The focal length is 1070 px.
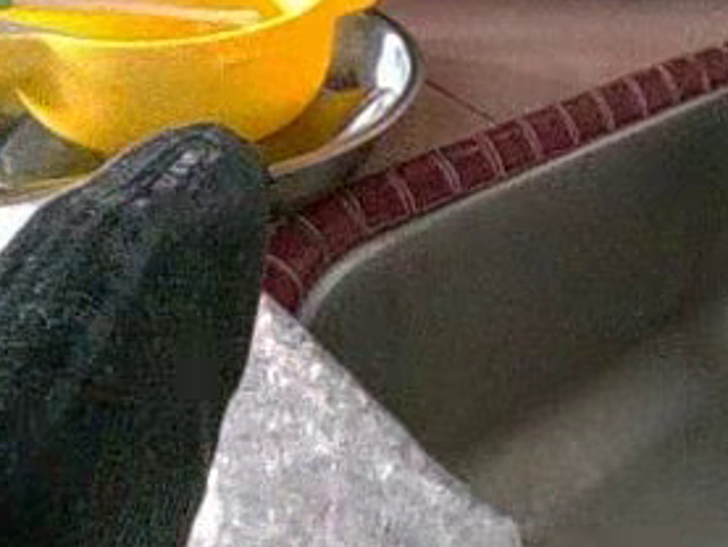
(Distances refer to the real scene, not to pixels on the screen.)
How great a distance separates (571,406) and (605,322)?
0.038 m

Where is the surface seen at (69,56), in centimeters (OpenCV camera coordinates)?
(-8.3, -6.2, 30.2)

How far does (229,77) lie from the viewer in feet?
1.019

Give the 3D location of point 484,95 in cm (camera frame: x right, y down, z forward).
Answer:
(4.6, -6.8, 39.6)

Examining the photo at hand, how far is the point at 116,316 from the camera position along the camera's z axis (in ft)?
0.239

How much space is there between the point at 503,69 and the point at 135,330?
0.355m

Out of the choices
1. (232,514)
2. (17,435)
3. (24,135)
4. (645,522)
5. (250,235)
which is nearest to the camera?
(17,435)

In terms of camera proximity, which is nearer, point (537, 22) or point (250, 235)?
point (250, 235)

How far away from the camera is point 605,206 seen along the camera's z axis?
1.331ft

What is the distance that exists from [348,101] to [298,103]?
21 mm

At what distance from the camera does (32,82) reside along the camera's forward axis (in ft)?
1.026

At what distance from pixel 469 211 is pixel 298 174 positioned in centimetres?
7.3

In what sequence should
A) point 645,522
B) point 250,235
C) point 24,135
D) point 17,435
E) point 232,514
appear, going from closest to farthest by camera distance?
point 17,435
point 250,235
point 232,514
point 24,135
point 645,522

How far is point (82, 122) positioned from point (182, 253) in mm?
249

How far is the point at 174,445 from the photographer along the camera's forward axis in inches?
3.23

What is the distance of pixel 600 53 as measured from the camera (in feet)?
1.382

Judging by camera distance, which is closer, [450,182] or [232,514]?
[232,514]

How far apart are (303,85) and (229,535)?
0.166 m

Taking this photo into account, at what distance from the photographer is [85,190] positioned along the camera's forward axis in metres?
0.084

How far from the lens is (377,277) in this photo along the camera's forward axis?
1.136ft

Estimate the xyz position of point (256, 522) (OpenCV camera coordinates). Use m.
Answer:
(-0.019, 0.045, 0.205)

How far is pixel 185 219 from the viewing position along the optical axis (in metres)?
0.085

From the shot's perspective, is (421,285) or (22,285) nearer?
(22,285)
